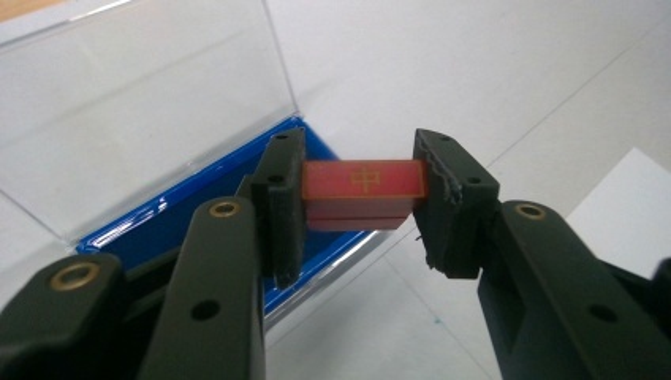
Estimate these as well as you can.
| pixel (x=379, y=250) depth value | 187 mm |
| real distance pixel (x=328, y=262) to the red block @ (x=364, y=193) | 76 mm |
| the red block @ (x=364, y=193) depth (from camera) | 98 mm |
